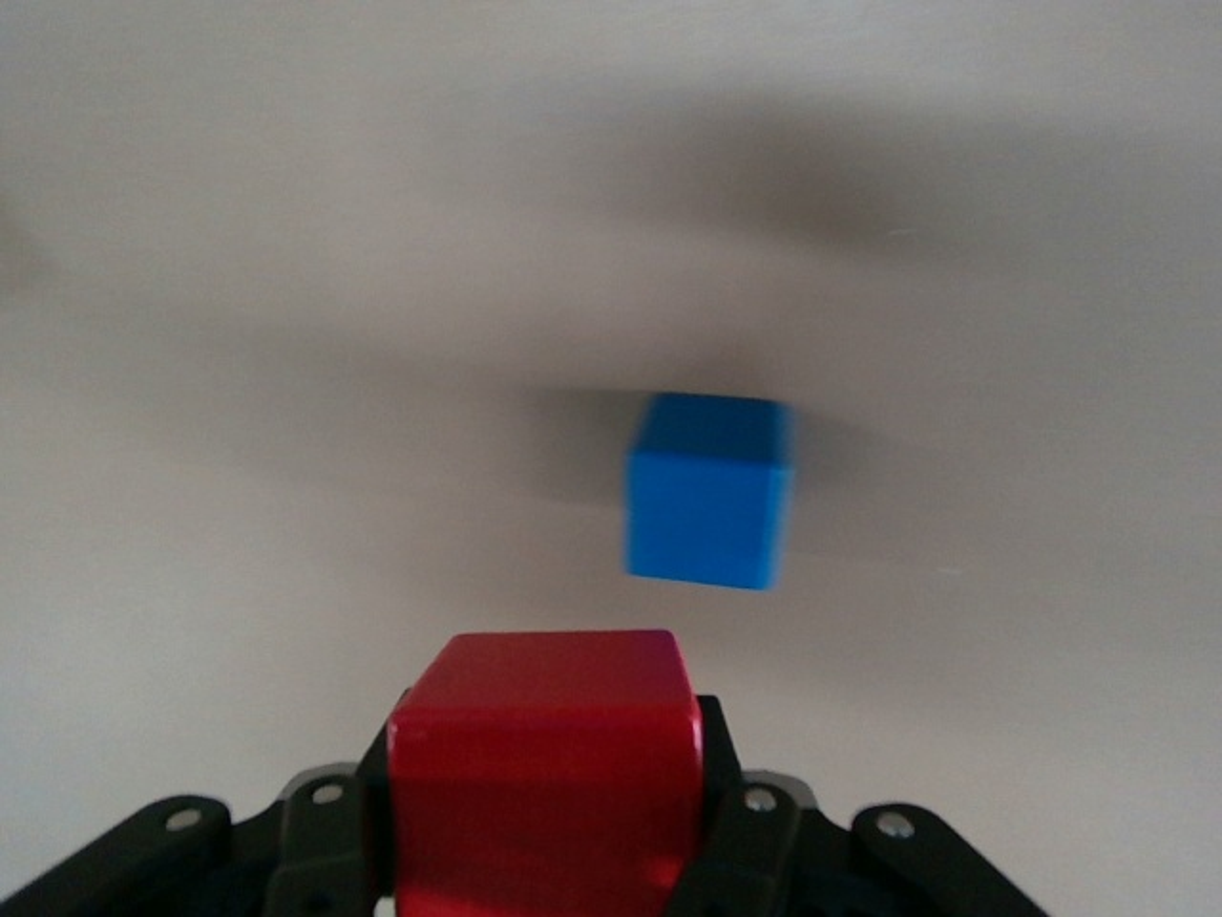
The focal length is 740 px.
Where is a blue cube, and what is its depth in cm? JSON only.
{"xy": [711, 463], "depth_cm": 23.1}
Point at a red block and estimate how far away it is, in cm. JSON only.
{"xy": [545, 749], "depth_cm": 11.4}
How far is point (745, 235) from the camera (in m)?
0.242
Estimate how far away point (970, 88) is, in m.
0.210
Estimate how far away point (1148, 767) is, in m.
0.311
